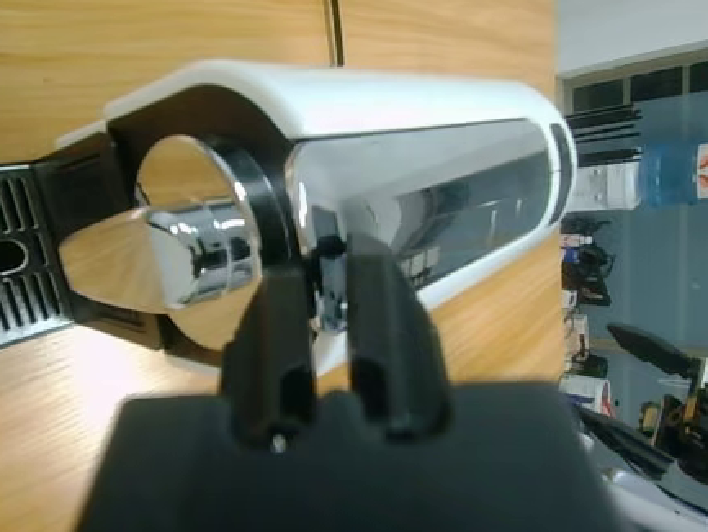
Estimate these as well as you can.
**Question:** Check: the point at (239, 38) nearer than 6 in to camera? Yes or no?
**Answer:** No.

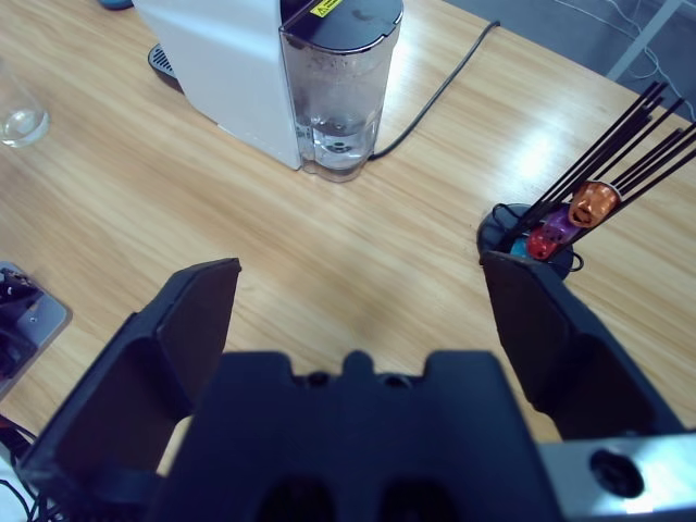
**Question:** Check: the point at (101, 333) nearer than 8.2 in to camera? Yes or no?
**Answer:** No.

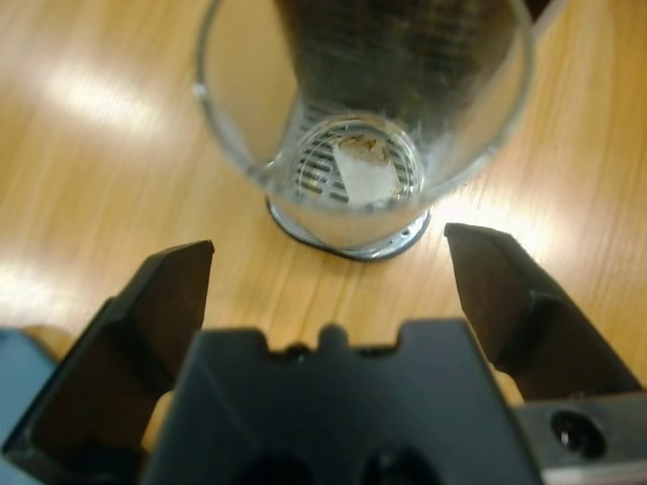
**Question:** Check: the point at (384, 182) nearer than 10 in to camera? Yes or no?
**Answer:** Yes.

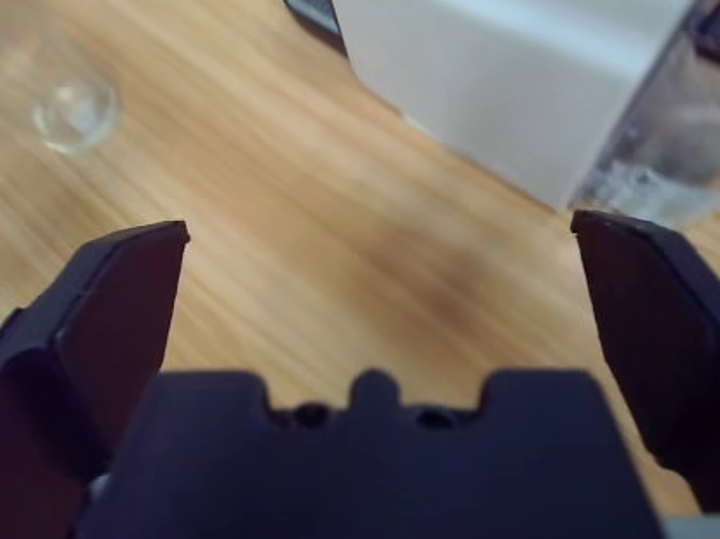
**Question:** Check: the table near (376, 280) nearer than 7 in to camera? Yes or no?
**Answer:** No.

